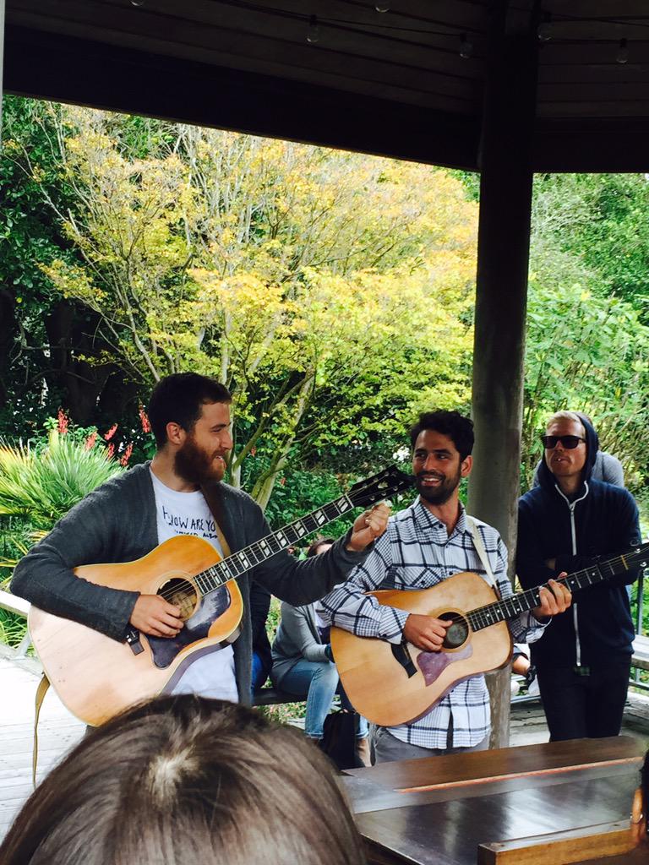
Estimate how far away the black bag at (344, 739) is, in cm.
407.0
